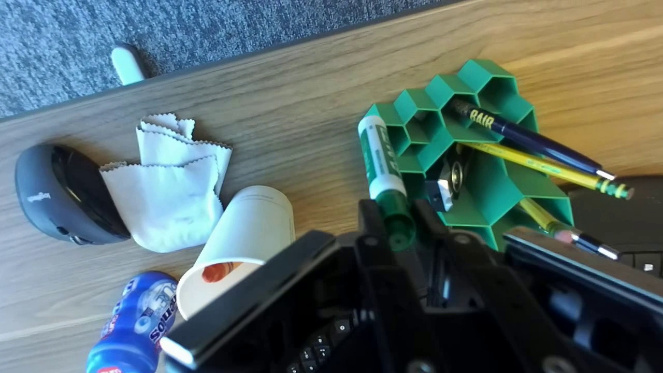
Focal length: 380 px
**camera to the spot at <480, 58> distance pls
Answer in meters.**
0.28 m

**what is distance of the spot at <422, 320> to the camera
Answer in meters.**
0.08 m

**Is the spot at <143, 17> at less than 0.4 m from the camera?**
no

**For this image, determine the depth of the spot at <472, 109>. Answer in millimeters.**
249 mm

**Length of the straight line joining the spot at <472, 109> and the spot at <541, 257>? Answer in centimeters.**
15 cm

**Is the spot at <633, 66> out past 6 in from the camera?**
yes

